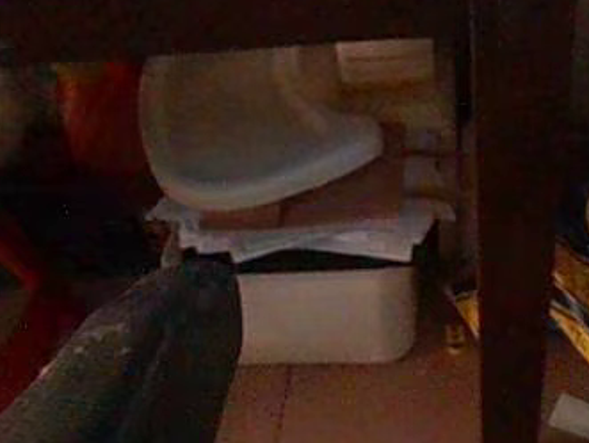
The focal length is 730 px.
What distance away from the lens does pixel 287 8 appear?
433 mm

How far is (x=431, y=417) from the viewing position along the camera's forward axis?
0.901 m

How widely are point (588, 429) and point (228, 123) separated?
58.7cm

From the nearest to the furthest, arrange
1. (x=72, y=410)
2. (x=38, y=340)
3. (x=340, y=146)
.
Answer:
(x=72, y=410), (x=340, y=146), (x=38, y=340)

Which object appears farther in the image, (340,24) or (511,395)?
(511,395)

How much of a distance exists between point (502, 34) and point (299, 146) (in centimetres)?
48.7

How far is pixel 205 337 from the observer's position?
0.290 feet

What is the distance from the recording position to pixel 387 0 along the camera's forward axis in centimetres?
42.0

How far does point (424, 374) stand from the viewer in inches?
37.37

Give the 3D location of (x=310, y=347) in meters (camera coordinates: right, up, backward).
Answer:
(0.022, -0.170, -0.973)

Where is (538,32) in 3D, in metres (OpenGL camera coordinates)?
(0.141, 0.110, -0.413)

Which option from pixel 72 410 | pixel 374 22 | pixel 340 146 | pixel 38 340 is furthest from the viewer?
pixel 38 340

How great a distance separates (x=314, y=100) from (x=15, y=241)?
0.431 m

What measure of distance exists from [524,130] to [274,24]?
0.172 meters

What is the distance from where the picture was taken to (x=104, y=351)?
0.242 ft

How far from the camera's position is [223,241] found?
2.833 feet

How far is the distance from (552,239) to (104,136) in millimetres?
704

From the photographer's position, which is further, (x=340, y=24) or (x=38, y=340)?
(x=38, y=340)

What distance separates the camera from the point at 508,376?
679 millimetres

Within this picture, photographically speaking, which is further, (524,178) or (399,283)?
(399,283)

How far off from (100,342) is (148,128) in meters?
0.905

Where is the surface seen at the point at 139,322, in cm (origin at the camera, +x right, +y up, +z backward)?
(-1.6, -1.1, -7.8)

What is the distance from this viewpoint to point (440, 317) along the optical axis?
3.258 ft
